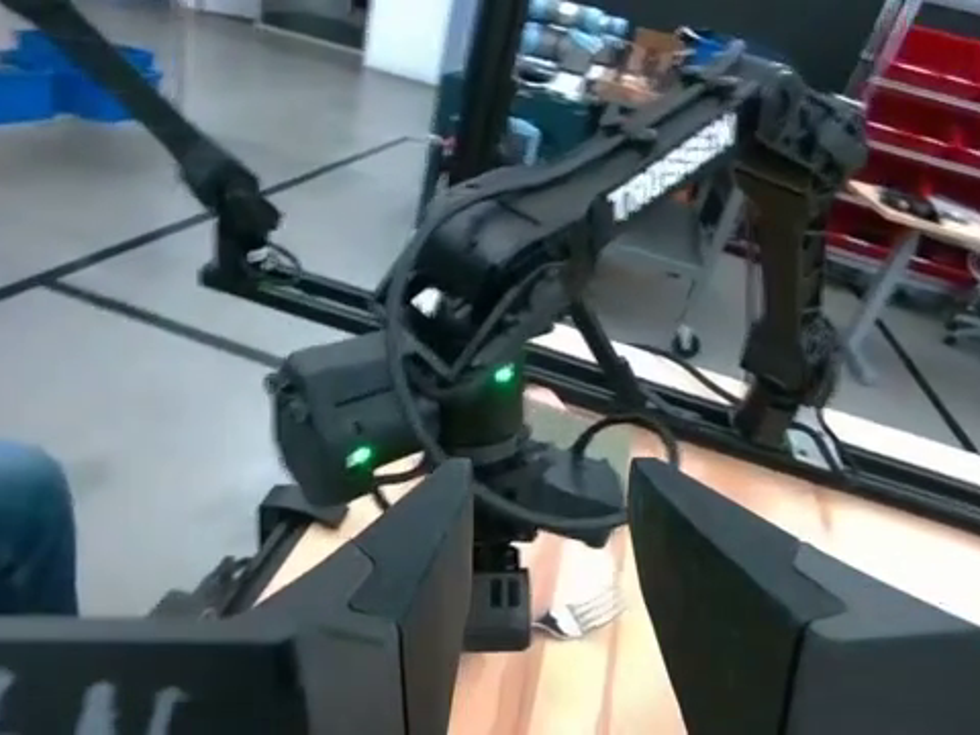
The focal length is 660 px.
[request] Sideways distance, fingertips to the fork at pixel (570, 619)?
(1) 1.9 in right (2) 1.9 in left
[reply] 1
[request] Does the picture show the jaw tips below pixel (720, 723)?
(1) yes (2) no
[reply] 2
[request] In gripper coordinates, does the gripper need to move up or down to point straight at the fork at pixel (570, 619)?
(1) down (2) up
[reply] 1
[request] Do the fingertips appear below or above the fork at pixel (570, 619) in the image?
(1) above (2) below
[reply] 1
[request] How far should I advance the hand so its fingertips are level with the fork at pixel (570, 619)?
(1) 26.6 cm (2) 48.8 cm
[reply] 1
